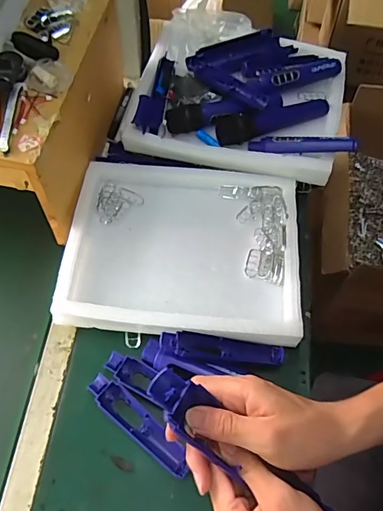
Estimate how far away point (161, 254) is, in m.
0.70
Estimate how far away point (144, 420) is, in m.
0.60
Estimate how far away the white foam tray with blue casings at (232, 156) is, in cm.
83.1
